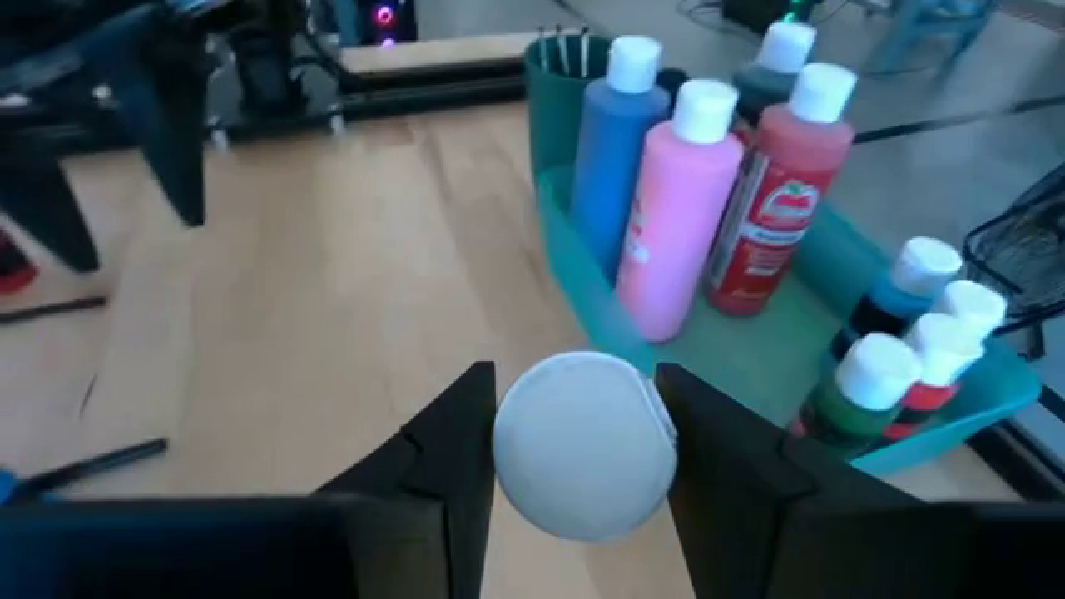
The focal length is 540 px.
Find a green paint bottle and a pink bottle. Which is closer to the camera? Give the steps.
Green paint bottle: at (852, 406), depth ≈ 24.0 cm
Pink bottle: at (693, 152), depth ≈ 26.5 cm
Depths: 24.0 < 26.5
Closer to the camera: green paint bottle
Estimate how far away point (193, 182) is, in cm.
23.6
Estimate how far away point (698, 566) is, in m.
0.083
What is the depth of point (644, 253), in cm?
30.8
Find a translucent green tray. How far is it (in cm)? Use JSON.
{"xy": [756, 356], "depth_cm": 35.6}
